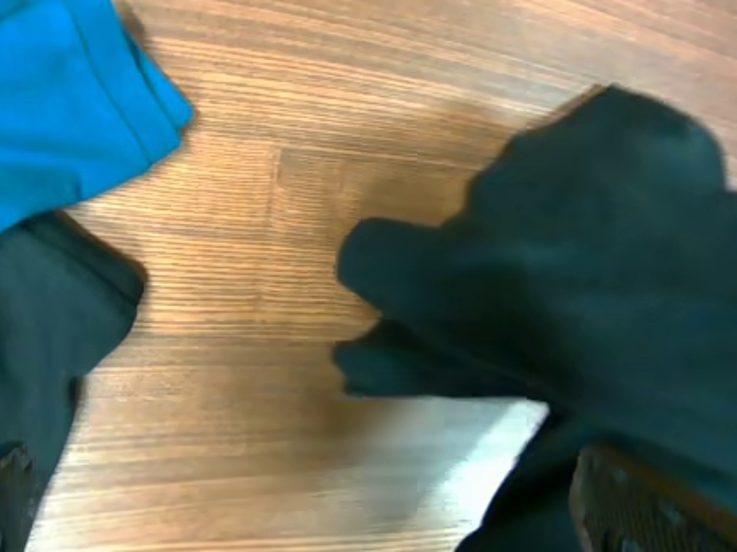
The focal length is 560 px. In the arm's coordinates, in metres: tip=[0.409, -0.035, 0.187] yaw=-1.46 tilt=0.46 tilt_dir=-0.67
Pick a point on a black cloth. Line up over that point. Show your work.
Black cloth: at (31, 317)
Where the gripper would land: (178, 288)
Gap right in the image ≈ -0.066 m
Gap up in the image ≈ -0.007 m
Image right, in the arm's axes = (cos(yaw), sin(yaw)) = (cos(-1.46), sin(-1.46)) = (0.111, -0.994)
Image up, in the arm's axes = (-sin(yaw), cos(yaw)) = (0.994, 0.111)
Move = gap right × image right + gap up × image up = -0.066 × (0.111, -0.994) + (-0.007) × (0.994, 0.111) = (-0.014, 0.065) m
Goal = tip + move = (0.409, -0.035) + (-0.014, 0.065) = (0.395, 0.030) m
Length of the move = √((-0.014)² + 0.065²) = 0.066 m
Lined up before the move (within 0.02 m)? 0.066 ≥ 0.02, so no
